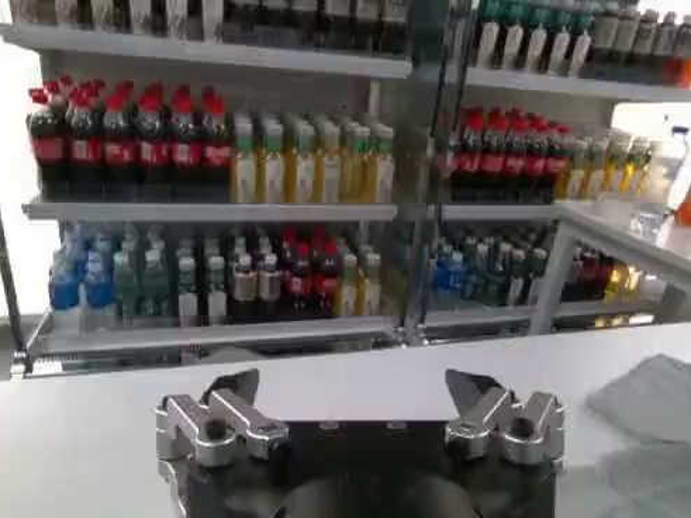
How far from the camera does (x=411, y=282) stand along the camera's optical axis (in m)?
1.274

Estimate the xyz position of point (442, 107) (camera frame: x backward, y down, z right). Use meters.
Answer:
(-1.084, -0.349, 0.223)

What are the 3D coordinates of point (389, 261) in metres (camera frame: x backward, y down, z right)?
(-1.338, 0.006, 0.123)

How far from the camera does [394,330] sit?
1319 mm

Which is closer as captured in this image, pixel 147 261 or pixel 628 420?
pixel 628 420

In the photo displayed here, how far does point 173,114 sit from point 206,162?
0.127 meters

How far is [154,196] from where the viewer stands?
1.074m

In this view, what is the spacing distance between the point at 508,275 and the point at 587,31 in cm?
71.0

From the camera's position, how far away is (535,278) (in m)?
1.478

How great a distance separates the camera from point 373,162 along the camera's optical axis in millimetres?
1212

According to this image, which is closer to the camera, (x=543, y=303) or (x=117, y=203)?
(x=117, y=203)

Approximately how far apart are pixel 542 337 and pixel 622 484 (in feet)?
0.695

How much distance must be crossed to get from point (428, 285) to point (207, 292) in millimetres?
597

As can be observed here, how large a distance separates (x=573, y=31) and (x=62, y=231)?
1517mm

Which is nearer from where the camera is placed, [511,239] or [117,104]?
[117,104]

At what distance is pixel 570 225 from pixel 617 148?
434 millimetres

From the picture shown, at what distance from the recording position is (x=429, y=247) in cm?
122.8

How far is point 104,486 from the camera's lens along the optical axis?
300 millimetres

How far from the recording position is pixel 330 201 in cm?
121.0

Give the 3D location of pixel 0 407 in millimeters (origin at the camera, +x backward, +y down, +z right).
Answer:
(-353, 118, -273)

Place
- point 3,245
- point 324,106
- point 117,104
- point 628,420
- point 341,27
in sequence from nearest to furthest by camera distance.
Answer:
point 628,420, point 3,245, point 117,104, point 341,27, point 324,106

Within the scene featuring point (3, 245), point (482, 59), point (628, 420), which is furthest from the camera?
point (482, 59)

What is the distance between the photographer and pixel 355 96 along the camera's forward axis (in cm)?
150.7
